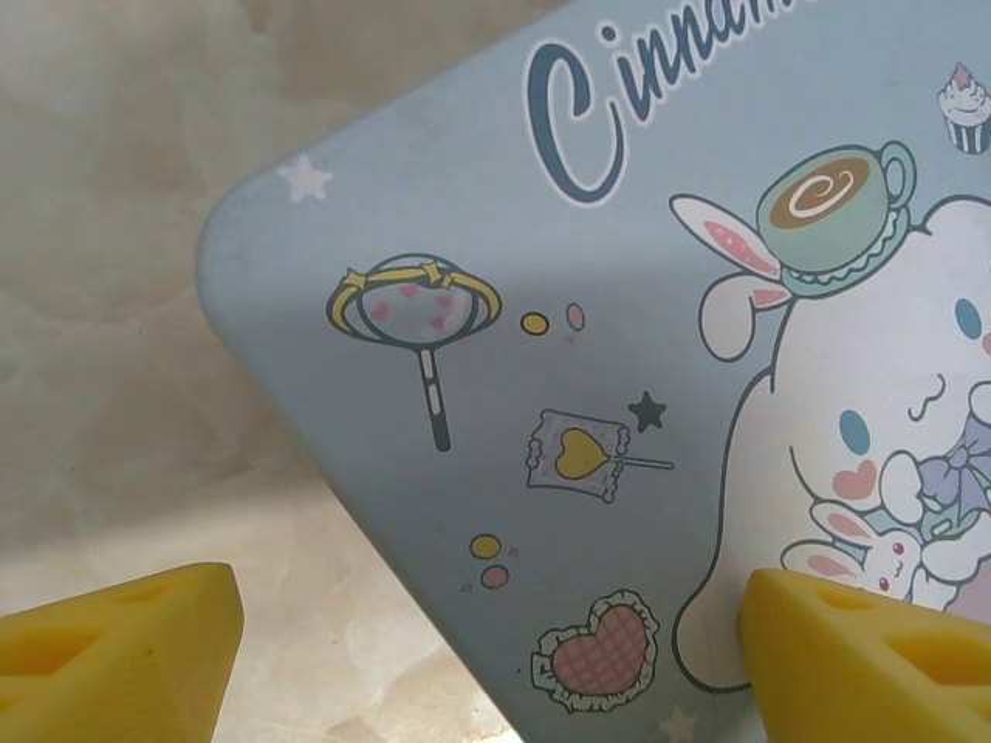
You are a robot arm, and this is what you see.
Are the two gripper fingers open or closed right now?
They are open, with a wide gap between them.
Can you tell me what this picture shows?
Two yellow gripper fingers hover over a pale blue, rounded-corner item printed with a white long-eared cartoon character, sweets and hearts, lying on a beige marbled surface.
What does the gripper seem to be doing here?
It seems to be reaching toward a flat surface with rounded corners, perhaps to pick that item up.
